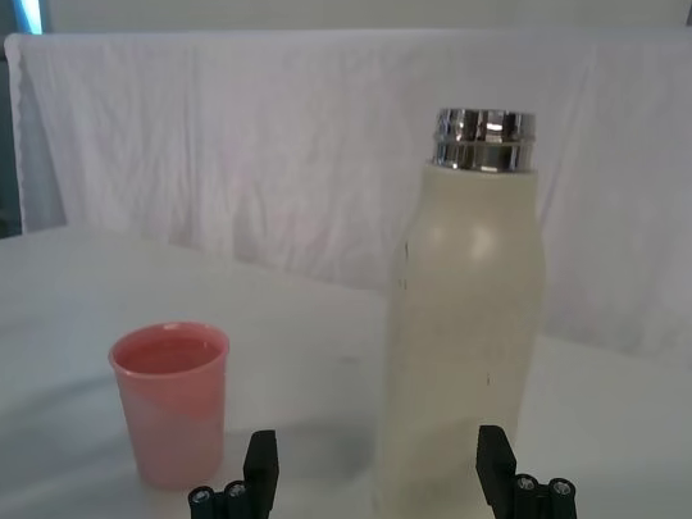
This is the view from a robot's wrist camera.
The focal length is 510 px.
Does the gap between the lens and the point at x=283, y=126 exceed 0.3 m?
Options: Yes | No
Yes
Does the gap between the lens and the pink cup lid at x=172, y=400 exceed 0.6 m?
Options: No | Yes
No
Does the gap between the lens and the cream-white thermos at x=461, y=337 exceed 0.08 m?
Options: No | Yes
Yes
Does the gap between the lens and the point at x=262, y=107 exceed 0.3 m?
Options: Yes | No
Yes
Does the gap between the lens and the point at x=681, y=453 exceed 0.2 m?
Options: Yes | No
Yes
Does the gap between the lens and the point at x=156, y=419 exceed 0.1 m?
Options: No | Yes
Yes
